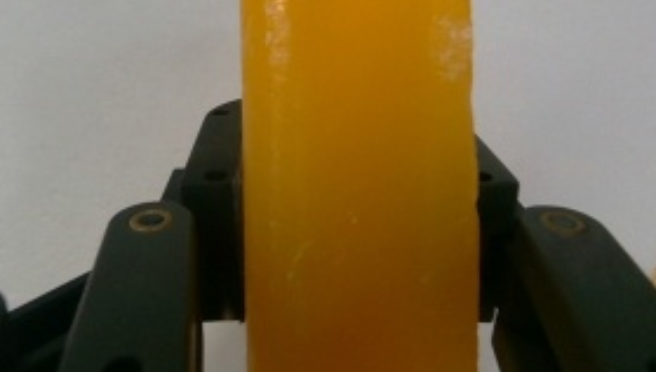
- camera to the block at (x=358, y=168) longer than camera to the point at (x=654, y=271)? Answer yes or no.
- No.
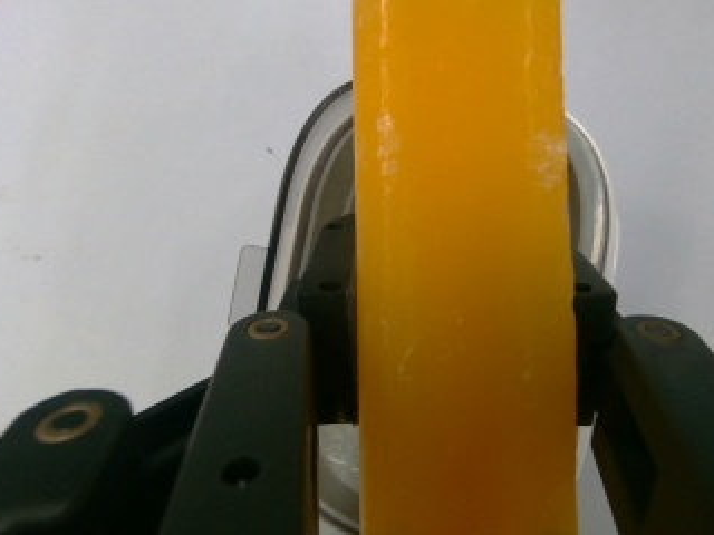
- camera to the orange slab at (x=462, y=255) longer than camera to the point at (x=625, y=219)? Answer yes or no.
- No.
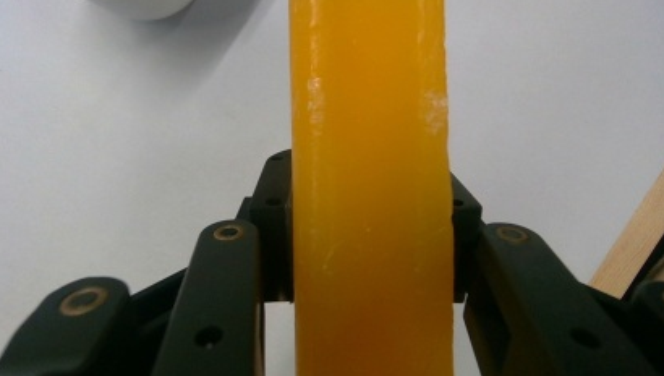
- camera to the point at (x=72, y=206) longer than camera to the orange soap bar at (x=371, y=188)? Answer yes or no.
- Yes.
